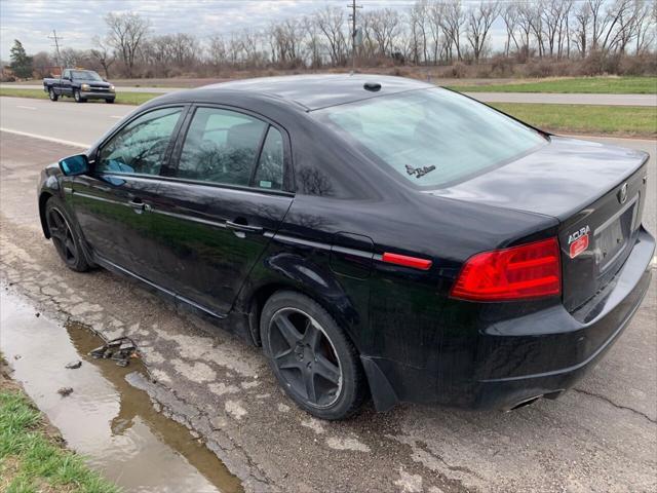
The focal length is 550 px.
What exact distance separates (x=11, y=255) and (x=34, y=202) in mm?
2409

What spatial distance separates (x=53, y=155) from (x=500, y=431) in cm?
1114

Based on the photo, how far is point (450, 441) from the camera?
2.65 meters

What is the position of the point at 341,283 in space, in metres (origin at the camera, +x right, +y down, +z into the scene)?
(0.06, 0.17, 2.43)

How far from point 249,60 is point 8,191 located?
246ft

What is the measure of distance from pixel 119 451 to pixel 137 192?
1637 mm

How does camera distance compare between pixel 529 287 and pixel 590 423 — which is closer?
pixel 529 287

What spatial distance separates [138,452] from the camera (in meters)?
2.72

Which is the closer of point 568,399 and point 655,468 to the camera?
point 655,468

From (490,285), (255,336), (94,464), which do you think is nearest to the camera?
(490,285)

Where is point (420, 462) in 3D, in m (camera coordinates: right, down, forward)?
(0.42, 0.99, 2.52)

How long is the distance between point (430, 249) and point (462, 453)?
1.06 metres

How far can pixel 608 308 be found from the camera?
2.39 meters

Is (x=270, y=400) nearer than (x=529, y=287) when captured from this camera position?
No

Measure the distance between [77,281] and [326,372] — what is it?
3.01m

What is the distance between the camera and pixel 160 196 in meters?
3.40

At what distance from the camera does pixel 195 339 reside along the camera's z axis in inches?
147

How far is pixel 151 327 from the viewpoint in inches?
155

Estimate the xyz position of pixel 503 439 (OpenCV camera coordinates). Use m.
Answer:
(0.84, 0.92, 2.65)

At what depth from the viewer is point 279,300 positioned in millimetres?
2799

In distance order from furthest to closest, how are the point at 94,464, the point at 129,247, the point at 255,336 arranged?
1. the point at 129,247
2. the point at 255,336
3. the point at 94,464

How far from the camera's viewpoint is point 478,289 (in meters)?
2.09

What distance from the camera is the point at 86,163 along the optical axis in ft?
13.5
